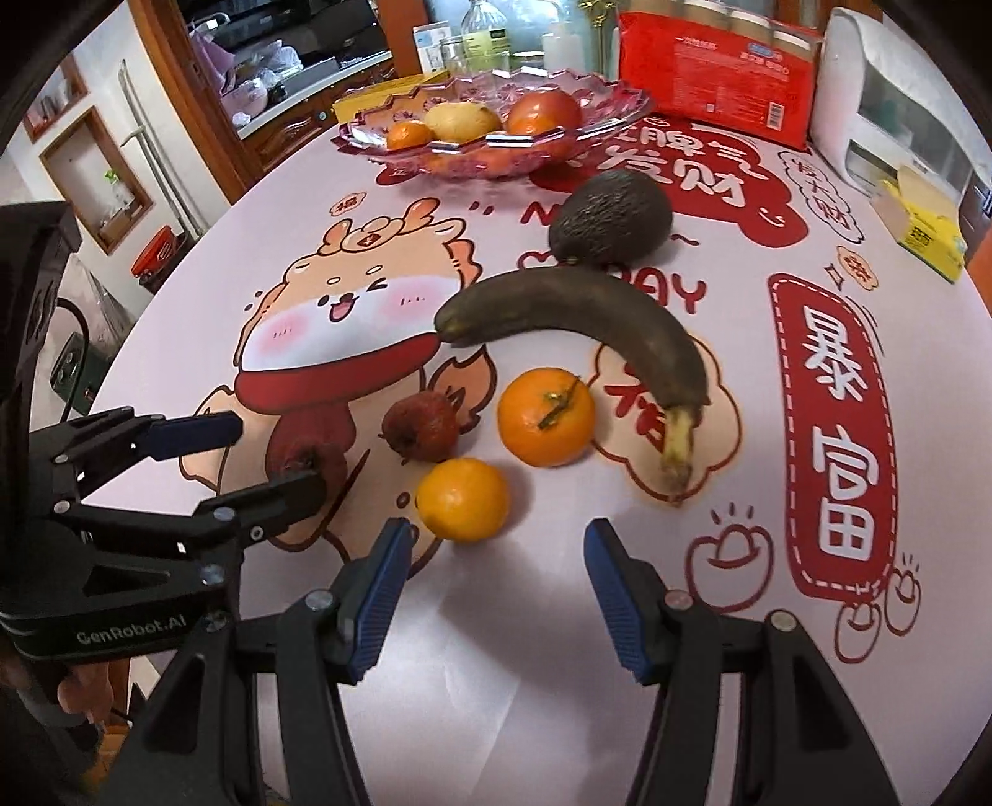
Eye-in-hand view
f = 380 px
Report the depth value at the small citrus seen at (462, 499).
13.1 cm
How wide is the small citrus seen at (462, 499), for grasping purposes?
3.6 cm
